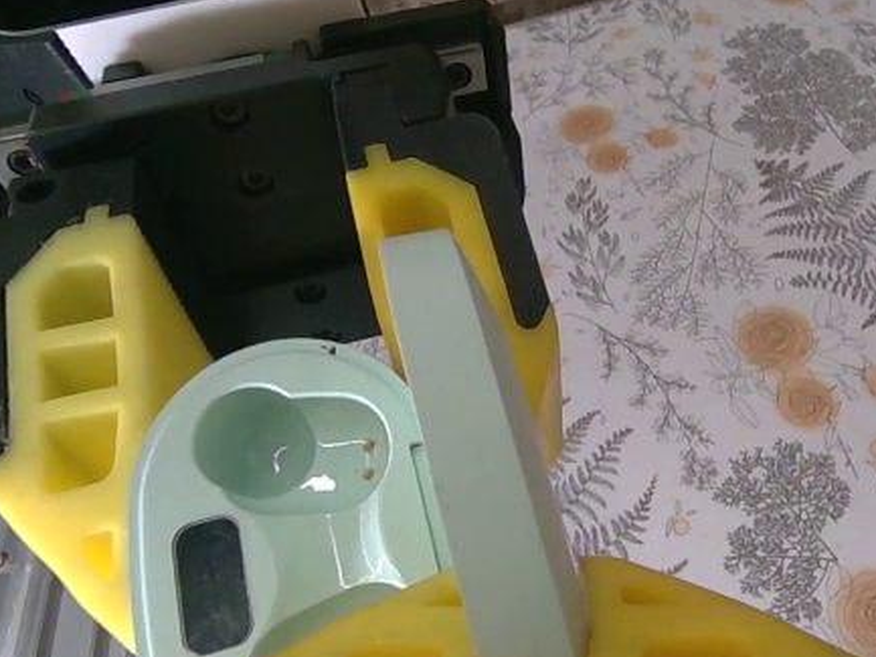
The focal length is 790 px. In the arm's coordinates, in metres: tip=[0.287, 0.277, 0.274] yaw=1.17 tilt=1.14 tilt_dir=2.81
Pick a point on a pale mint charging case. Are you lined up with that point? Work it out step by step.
Pale mint charging case: pixel (284, 510)
Where the gripper would land if it went straight down: (545, 599)
Gap right in the image ≈ -0.032 m
Gap up in the image ≈ 0.011 m
Image right, in the arm's axes = (cos(yaw), sin(yaw)) = (cos(1.17), sin(1.17)) = (0.390, 0.921)
Image up, in the arm's axes = (-sin(yaw), cos(yaw)) = (-0.921, 0.390)
Move = gap right × image right + gap up × image up = -0.032 × (0.390, 0.921) + 0.011 × (-0.921, 0.390) = (-0.023, -0.025) m
Goal = tip + move = (0.287, 0.277) + (-0.023, -0.025) = (0.264, 0.252) m
Distance to move = √((-0.023)² + (-0.025)²) = 0.034 m
Lined up (within 0.02 m)? 0.034 ≥ 0.02, so no
